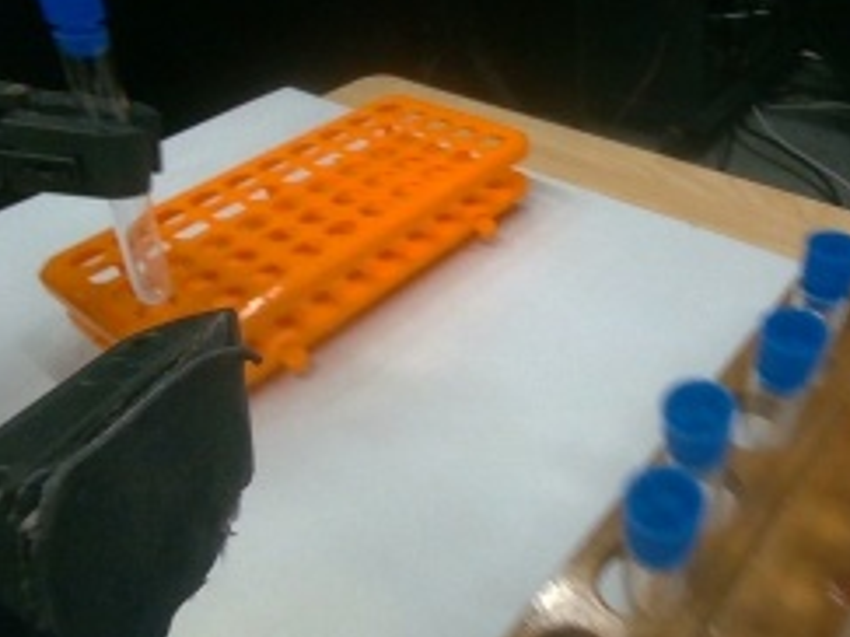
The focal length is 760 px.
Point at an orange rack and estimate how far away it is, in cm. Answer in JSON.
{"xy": [309, 232], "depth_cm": 37.7}
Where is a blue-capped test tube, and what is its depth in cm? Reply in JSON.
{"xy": [71, 5], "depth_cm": 22.1}
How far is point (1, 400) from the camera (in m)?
0.367
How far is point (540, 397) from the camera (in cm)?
34.6
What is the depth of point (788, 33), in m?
1.957
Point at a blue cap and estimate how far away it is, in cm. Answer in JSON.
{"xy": [666, 491], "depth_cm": 15.2}
